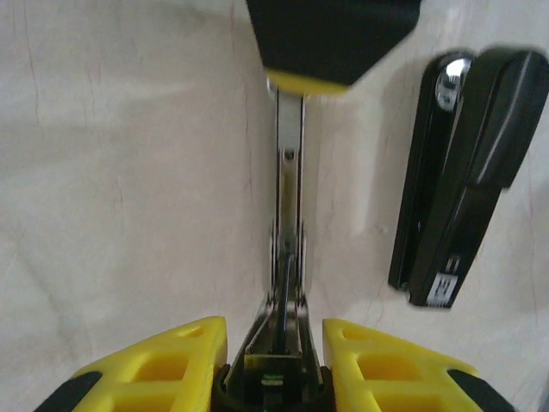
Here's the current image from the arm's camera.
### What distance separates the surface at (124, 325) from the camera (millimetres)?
Approx. 227 mm

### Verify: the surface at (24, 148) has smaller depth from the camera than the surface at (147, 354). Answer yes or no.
No

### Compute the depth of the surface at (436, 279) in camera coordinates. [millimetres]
Approx. 192 mm

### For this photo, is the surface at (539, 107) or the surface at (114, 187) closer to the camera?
The surface at (539, 107)

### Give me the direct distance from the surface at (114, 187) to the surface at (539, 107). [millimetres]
Approx. 224 mm

